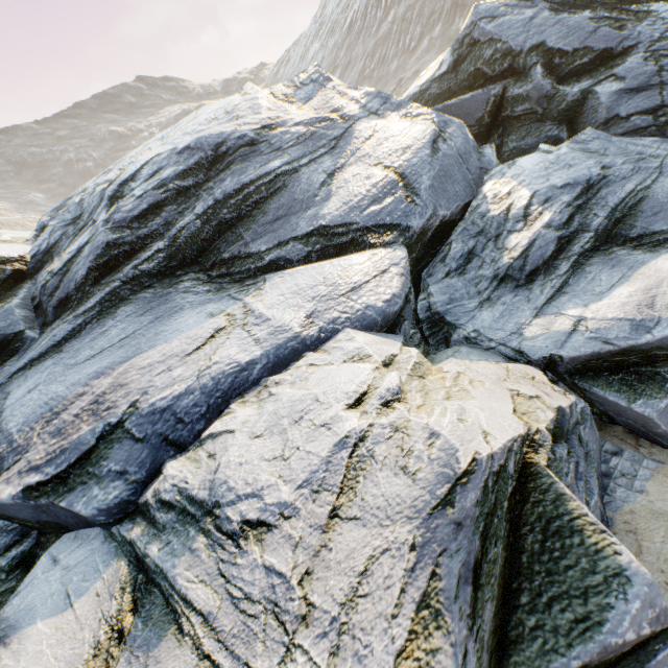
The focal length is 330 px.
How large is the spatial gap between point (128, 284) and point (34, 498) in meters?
5.36

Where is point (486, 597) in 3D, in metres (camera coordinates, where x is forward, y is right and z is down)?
(2.36, 1.08, 1.86)

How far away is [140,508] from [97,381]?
2851 millimetres

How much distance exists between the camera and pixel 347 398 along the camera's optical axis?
367 cm

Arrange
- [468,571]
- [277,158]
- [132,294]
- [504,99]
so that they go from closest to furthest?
1. [468,571]
2. [132,294]
3. [277,158]
4. [504,99]

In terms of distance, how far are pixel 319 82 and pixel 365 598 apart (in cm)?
1445

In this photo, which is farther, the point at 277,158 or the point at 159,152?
the point at 159,152

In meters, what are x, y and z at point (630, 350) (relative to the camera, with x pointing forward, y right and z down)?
(5.18, 4.60, 0.25)

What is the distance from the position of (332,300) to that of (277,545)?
3.89 m

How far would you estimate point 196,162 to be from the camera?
9641mm

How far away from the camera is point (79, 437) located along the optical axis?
5.23 meters

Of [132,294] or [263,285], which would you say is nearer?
[263,285]

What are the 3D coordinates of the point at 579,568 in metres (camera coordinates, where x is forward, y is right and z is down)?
(2.58, 1.90, 1.81)

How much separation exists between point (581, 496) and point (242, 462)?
168 inches

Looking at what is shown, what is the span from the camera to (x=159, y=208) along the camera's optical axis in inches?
367

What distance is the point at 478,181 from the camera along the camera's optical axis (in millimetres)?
9031

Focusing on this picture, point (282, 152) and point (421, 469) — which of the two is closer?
point (421, 469)

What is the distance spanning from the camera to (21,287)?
33.6ft

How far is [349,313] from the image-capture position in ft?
18.3

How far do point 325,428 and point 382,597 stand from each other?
1.52m

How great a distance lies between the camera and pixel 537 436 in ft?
11.9

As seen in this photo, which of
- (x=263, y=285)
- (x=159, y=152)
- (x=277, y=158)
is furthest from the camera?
(x=159, y=152)

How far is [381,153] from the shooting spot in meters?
8.77
